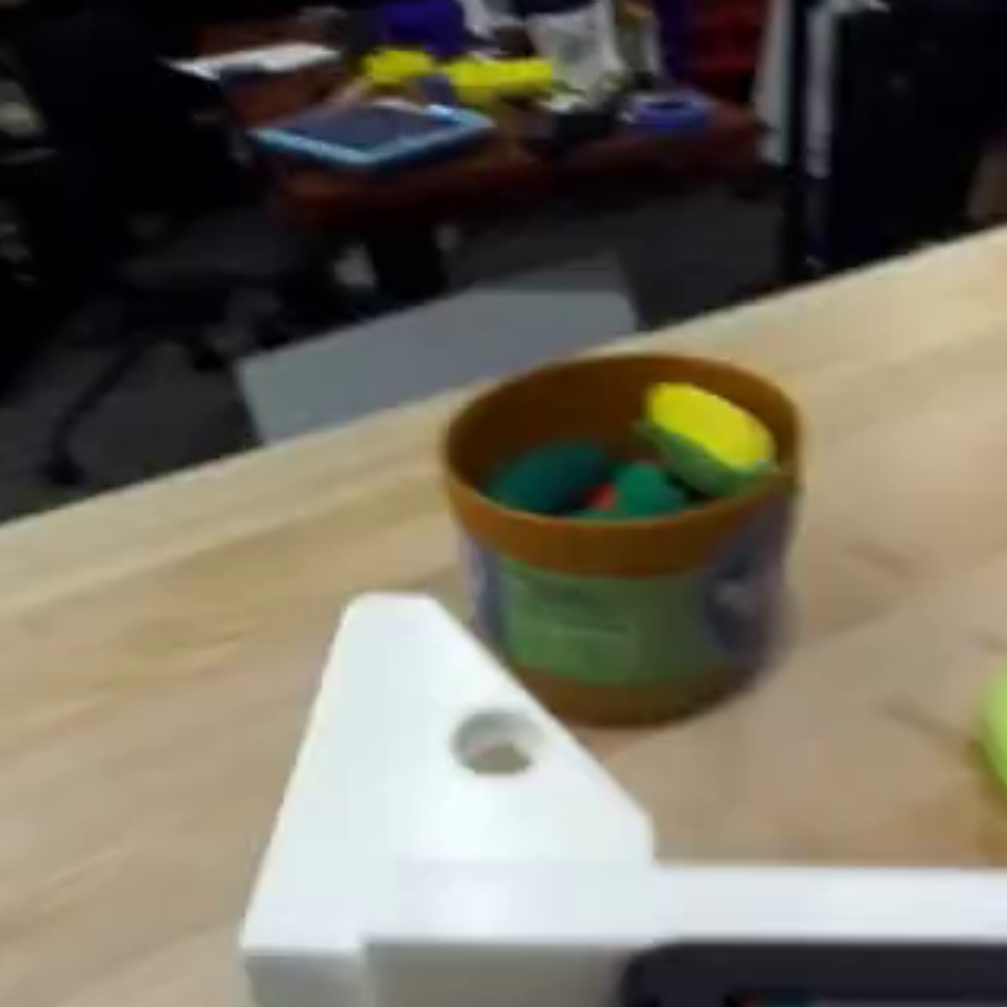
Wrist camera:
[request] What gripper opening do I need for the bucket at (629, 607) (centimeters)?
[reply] roughly 11.8 cm
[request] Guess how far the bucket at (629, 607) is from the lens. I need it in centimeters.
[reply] Approximately 40.5 cm.
